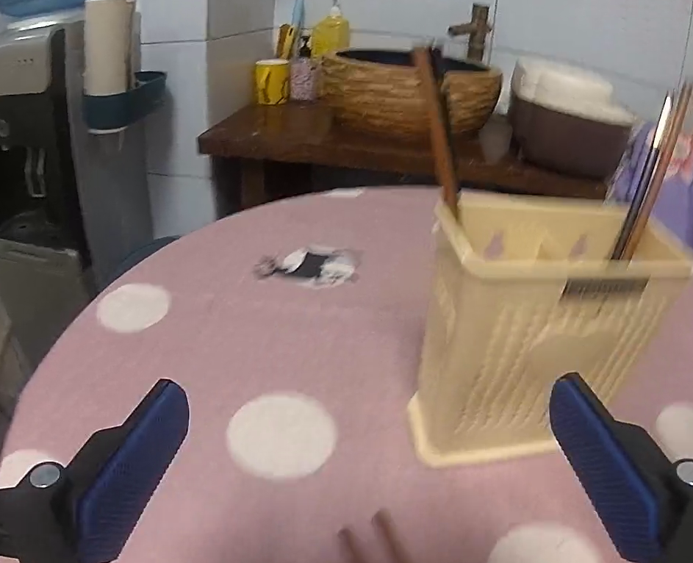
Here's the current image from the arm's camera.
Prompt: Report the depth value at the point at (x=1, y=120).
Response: Its depth is about 61.0 cm.

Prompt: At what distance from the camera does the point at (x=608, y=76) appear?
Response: 101.2 cm.

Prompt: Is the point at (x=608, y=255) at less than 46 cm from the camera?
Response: yep

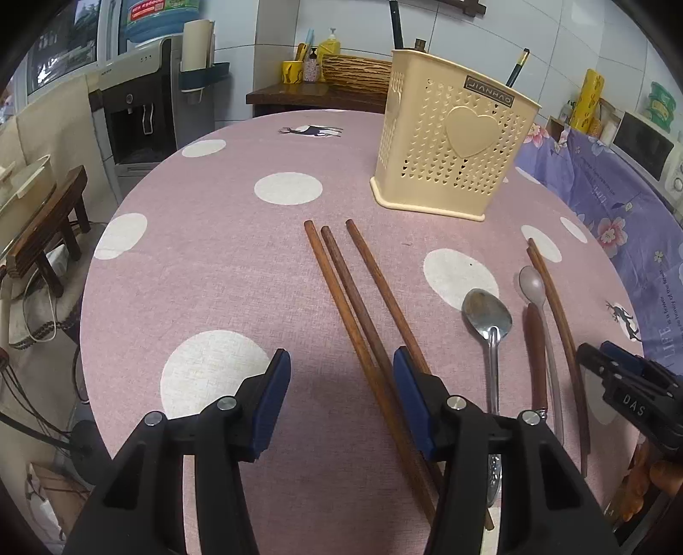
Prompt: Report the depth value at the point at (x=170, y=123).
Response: Its depth is about 54.5 cm.

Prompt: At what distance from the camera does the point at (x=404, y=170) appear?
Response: 22.2 cm.

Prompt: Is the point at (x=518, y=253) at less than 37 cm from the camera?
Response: yep

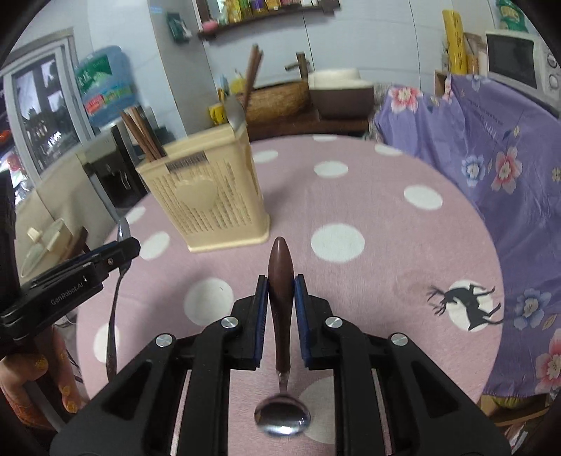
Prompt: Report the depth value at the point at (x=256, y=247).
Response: Its depth is about 30.6 cm.

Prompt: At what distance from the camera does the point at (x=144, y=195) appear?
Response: 87.5 cm.

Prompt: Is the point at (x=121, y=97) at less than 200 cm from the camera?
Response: yep

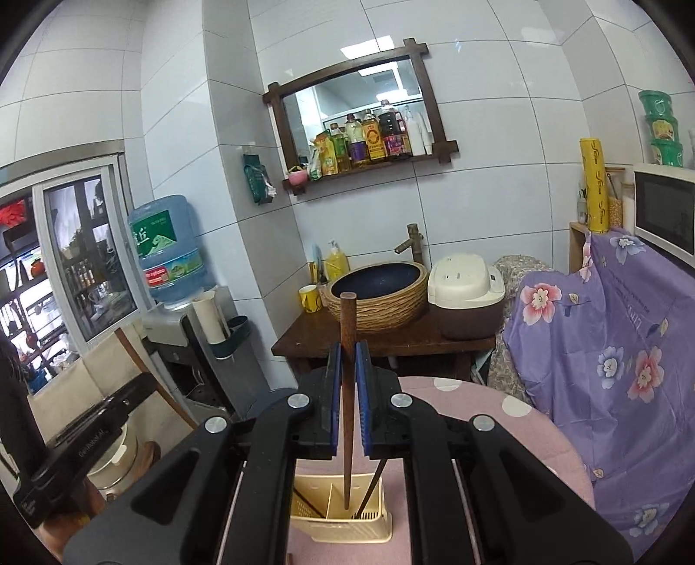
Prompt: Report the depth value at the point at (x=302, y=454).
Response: Its depth is about 6.2 cm.

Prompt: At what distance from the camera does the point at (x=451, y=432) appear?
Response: 6.3 cm.

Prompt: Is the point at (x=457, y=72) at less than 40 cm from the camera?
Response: nope

